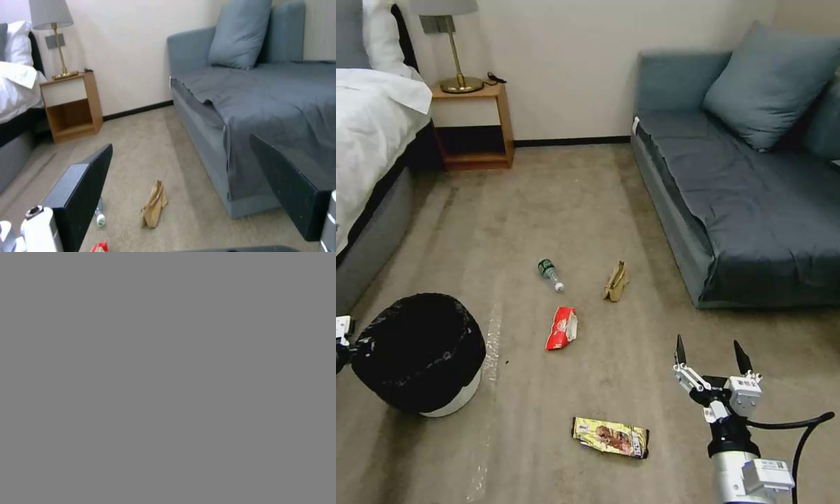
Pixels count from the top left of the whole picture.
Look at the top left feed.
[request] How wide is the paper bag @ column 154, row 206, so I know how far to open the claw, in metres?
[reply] 0.070 m.
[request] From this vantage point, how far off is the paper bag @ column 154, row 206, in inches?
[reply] 27.9 in.
